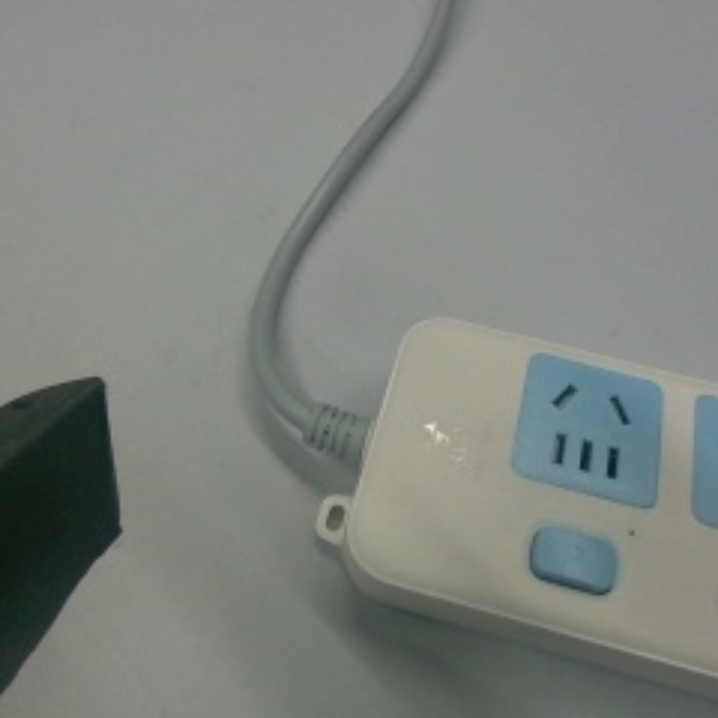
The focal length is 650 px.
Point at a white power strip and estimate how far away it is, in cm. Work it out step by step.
Position in the image: (537, 522)
Opposite edges: (612, 665), (695, 381)
Apparent span = √((695 - 612)² + (665 - 381)²) = 296 px
Actual span ≈ 7.2 cm
Distance from the camera = focal length · actual span / apparent span = 650 · 7.2 / 296 = 15.8 cm
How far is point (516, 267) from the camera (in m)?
0.218
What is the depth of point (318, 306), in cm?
20.8
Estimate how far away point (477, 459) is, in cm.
15.3
